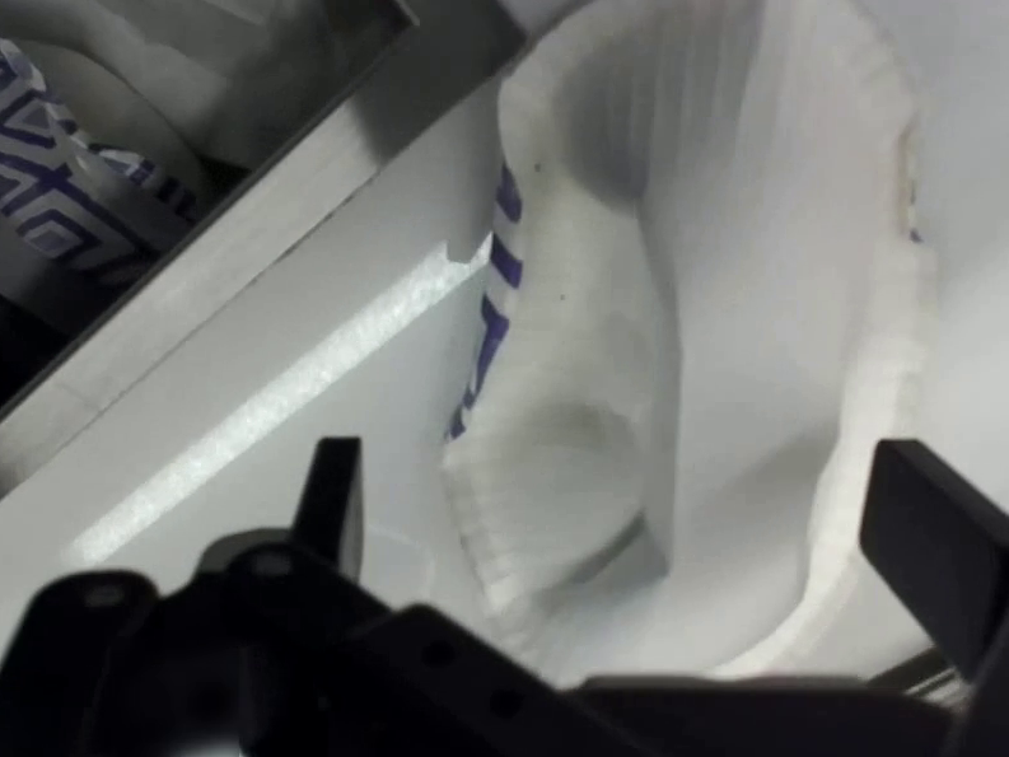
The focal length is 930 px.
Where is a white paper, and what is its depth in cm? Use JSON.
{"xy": [761, 230], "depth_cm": 18.2}
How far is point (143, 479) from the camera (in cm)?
26.4
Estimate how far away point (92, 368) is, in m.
0.25
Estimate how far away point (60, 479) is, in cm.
26.7
